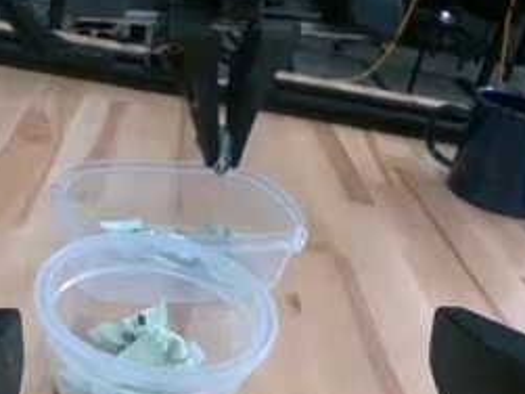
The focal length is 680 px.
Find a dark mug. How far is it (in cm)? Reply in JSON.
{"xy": [521, 135], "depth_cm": 56.7}
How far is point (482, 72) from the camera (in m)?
3.672
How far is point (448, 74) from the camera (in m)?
3.716
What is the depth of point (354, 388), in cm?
35.1
